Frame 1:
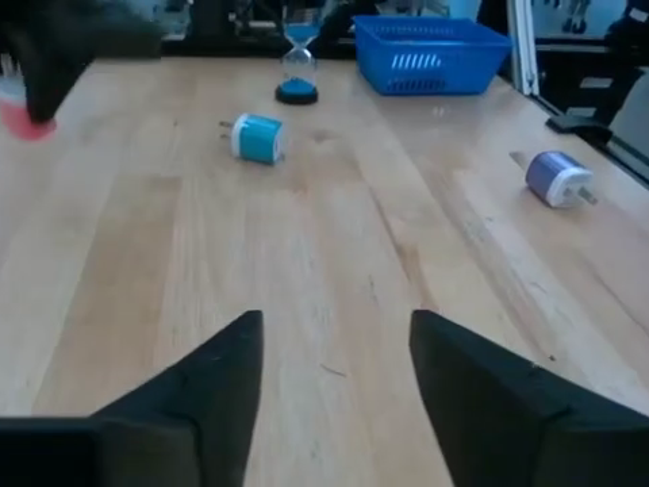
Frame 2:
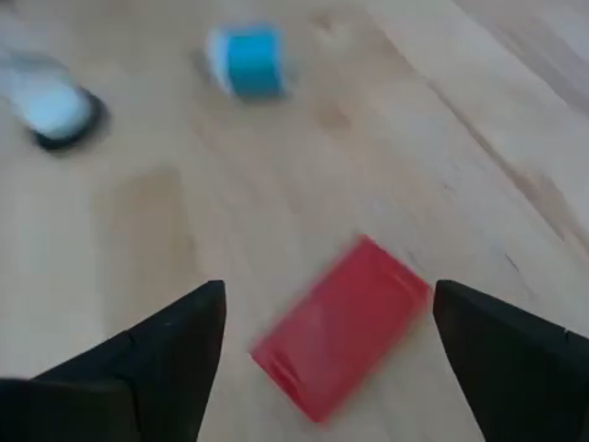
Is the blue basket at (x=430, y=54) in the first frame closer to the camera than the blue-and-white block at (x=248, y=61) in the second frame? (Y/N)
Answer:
N
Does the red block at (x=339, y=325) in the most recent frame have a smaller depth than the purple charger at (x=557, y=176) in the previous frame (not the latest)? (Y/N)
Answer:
Y
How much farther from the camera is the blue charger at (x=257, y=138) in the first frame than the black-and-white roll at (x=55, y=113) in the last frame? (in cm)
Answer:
11.5 cm
